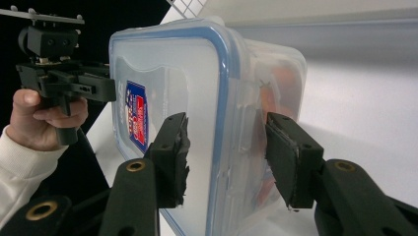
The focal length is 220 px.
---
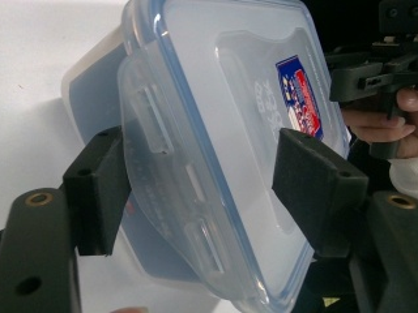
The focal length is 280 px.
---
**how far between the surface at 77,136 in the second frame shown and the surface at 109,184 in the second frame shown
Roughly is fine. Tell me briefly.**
They're about 65 millimeters apart.

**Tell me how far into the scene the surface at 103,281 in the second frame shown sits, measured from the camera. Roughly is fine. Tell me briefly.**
Maybe 120 millimeters.

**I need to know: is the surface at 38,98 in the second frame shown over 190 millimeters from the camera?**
No

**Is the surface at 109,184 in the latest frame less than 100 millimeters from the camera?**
Yes

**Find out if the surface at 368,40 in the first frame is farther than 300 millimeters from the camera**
No

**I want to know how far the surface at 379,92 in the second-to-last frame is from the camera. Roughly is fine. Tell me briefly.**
It's about 156 millimeters away.

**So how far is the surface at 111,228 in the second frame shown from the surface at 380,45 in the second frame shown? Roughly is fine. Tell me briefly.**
Best guess: 289 millimeters.

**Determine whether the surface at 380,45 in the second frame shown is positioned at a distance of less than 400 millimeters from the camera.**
Yes

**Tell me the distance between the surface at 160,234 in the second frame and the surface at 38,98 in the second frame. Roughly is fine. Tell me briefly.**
Roughly 84 millimeters.

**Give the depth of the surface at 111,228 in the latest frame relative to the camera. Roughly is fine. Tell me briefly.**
The depth is 79 millimeters.

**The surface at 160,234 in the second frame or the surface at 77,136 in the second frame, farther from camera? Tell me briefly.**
the surface at 77,136 in the second frame

